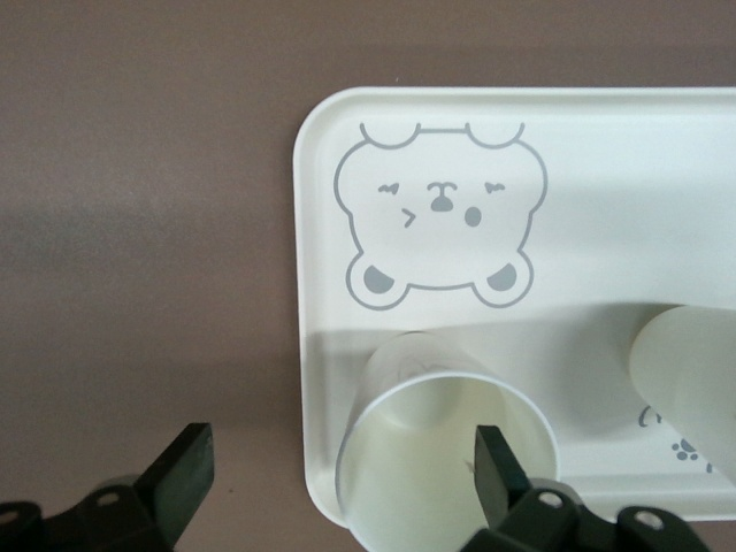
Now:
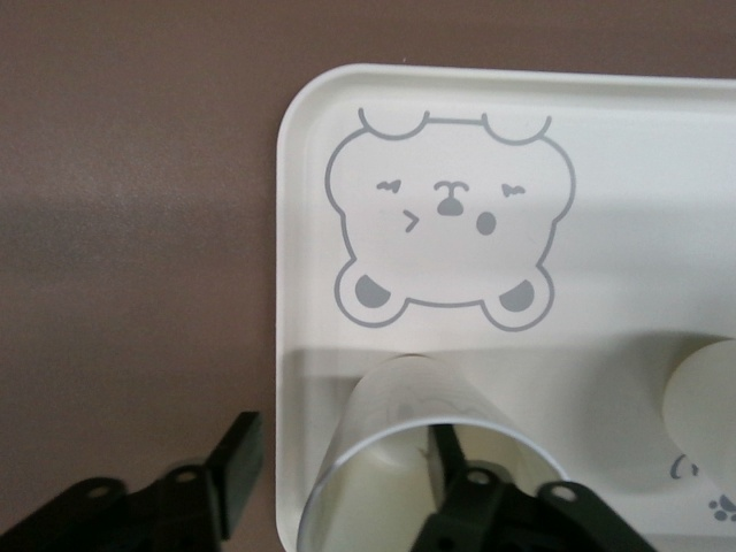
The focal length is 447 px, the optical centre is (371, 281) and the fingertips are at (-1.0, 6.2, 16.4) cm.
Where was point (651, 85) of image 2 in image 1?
[605, 95]
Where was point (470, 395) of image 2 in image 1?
[467, 362]
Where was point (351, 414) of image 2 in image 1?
[367, 383]
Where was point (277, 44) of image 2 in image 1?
[288, 71]
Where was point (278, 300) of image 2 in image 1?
[299, 291]
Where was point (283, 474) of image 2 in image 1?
[310, 439]
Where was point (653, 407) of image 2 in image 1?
[621, 366]
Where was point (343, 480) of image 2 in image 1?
[365, 440]
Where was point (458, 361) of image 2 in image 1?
[454, 335]
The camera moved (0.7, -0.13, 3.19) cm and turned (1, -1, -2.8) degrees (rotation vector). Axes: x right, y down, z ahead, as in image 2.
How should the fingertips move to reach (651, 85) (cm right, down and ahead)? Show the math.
Match in image 1: (605, 95)
Lens distortion: small
With the camera's turn undone = (605, 95) rotated by (-1, 1, 2.8) degrees = (622, 114)
Shift in x = 622 - 651 = -29 px
Pixels from centre = 622 - 371 = 251 px
Depth = (focal length · move right - pixels from centre · move ahead) / shift = (447 · 0.7 - 251 · 3.19) / (-29) = (312.9 - 800.69) / (-29) = -487.79 / (-29) = 16.8 cm
Right of the camera = (x - centre x) · depth / focal length = (651 - 371) · 16.8 / 447 = 10.5 cm
Down from the camera = (y - centre y) · depth / focal length = (85 - 281) · 16.8 / 447 = -7.4 cm
From the fingertips = (right, down, depth) - fingertips = (10.5, -7.4, 16.8) - (-1.0, 6.2, 16.4) = (11.5, -13.6, 0.4) cm
Between the fingers? no
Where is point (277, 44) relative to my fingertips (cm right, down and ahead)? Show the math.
Match in image 1: (288, 71)
Lens distortion: small
With the camera's turn undone = (288, 71) rotated by (-1, 1, 2.8) degrees = (307, 77)
Shift in y = 77 - 44 = 33 px
Pixels from centre = 77 - 281 = -204 px
Depth = (focal length · move down - pixels from centre · move ahead) / shift = (447 · (-0.13) - (-204) · 3.19) / 33 = (-58.11 - (-650.76)) / 33 = 592.65 / 33 = 18.0 cm
Right of the camera = (x - centre x) · depth / focal length = (277 - 371) · 18.0 / 447 = -3.8 cm
Down from the camera = (y - centre y) · depth / focal length = (44 - 281) · 18.0 / 447 = -9.5 cm
From the fingertips = (right, down, depth) - fingertips = (-3.8, -9.5, 18.0) - (-1.0, 6.2, 16.4) = (-2.8, -15.7, 1.6) cm
Between the fingers? no
